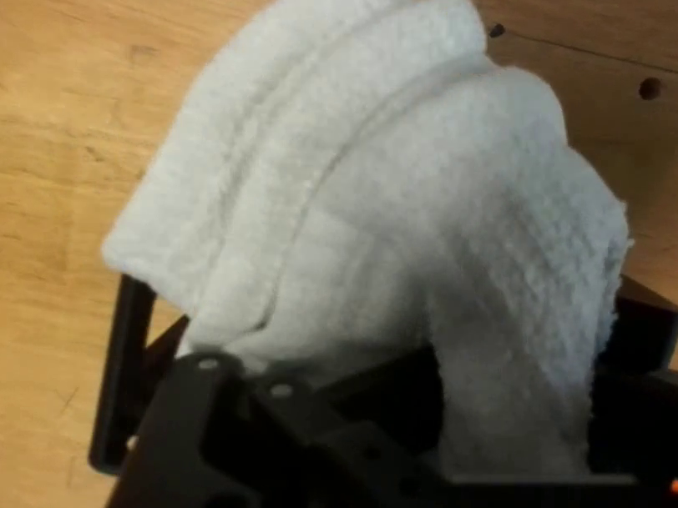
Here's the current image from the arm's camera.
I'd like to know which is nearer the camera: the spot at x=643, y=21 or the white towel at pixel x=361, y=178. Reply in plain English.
Between the spot at x=643, y=21 and the white towel at pixel x=361, y=178, the one more in the foreground is the white towel at pixel x=361, y=178.
